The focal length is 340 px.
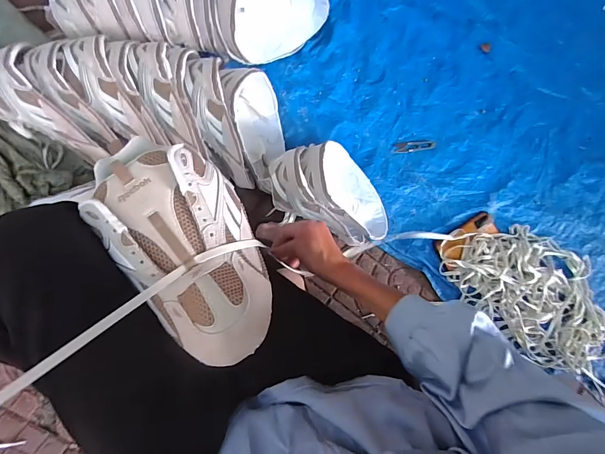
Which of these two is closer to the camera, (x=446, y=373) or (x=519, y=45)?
(x=446, y=373)

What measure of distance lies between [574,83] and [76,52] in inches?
45.38

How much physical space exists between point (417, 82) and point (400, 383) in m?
0.73

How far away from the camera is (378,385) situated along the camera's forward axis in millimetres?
356

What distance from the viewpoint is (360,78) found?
31.66 inches

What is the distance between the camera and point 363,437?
313mm

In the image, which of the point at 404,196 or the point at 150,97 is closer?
the point at 150,97

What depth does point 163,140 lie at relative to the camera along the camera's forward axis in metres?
0.60

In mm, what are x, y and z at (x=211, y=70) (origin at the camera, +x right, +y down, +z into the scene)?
(-154, -265, 580)

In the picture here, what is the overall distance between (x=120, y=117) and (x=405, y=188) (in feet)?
1.95

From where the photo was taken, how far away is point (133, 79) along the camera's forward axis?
0.56 metres

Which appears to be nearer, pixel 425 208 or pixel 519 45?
pixel 425 208

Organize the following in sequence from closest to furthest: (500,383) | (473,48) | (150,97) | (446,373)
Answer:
(500,383), (446,373), (150,97), (473,48)

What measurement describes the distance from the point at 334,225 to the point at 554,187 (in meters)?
0.63

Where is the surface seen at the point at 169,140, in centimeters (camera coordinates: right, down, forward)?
(-23.4, -15.2, 60.3)

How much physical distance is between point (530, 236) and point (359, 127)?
49.7 cm

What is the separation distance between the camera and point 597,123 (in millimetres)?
916

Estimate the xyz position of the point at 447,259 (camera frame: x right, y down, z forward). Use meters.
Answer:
(0.328, 0.073, 0.773)

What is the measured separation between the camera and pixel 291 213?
69.4cm

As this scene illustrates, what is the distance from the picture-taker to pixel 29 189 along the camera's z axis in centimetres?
60.8

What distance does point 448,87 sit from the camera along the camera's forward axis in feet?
2.80

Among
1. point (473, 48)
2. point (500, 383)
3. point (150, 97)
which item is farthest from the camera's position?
point (473, 48)

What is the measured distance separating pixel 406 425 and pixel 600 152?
3.144ft
